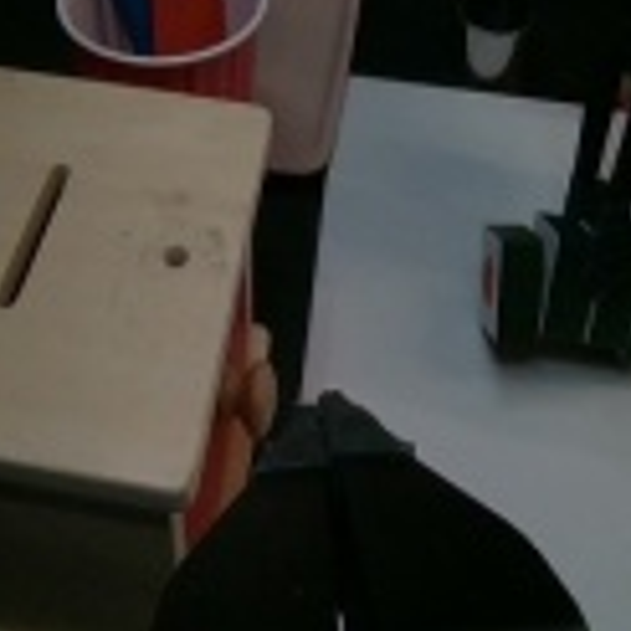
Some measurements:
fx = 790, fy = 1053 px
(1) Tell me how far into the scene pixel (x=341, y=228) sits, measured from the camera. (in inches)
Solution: 17.2 inches
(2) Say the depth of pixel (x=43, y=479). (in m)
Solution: 0.218 meters
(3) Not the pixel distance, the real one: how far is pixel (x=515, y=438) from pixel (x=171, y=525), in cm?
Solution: 18.6 centimeters
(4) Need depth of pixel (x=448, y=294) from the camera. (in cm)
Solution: 41.3 centimeters
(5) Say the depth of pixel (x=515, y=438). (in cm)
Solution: 36.1 centimeters
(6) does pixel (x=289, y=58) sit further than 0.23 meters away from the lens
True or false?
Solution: true
